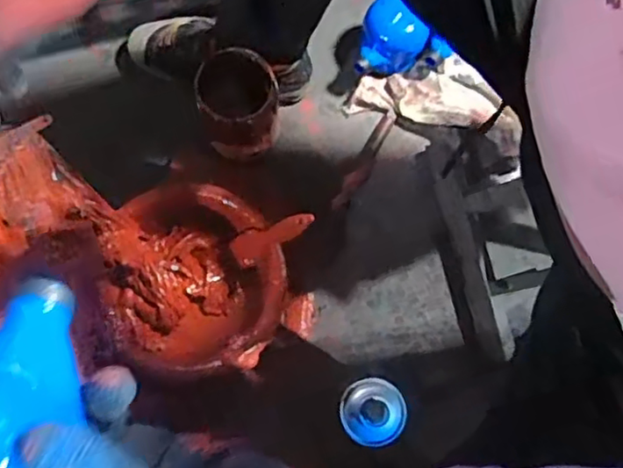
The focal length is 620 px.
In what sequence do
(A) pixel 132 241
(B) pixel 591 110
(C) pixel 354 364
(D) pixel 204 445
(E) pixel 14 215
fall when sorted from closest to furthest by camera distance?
(D) pixel 204 445, (B) pixel 591 110, (E) pixel 14 215, (A) pixel 132 241, (C) pixel 354 364

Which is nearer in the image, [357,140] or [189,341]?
[189,341]

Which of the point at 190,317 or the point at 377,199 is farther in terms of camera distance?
the point at 377,199

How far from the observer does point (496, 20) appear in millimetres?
483

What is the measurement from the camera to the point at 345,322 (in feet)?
2.551

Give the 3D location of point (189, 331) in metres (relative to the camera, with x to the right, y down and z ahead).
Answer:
(-0.148, 0.118, 0.745)

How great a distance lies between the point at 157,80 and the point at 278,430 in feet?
1.578

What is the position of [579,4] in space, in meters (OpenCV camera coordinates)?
(0.120, -0.103, 0.289)

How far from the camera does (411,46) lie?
81.2 cm

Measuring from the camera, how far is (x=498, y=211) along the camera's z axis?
0.823 m

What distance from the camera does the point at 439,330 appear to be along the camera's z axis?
0.782m

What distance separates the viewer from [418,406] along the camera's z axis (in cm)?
76.6

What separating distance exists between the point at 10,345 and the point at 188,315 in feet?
1.702

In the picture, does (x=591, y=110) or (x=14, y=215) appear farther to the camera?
(x=14, y=215)

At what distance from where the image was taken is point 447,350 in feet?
2.560

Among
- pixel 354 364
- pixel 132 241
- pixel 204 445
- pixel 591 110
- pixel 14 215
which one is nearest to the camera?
pixel 204 445

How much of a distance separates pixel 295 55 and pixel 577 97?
49.9 cm

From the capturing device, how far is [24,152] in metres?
0.623

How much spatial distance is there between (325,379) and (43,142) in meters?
0.429

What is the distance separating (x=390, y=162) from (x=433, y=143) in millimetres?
61

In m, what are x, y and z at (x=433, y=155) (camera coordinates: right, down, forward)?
(0.160, -0.103, 0.833)

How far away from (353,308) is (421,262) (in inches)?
4.27

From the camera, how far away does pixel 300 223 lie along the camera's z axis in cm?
63.7
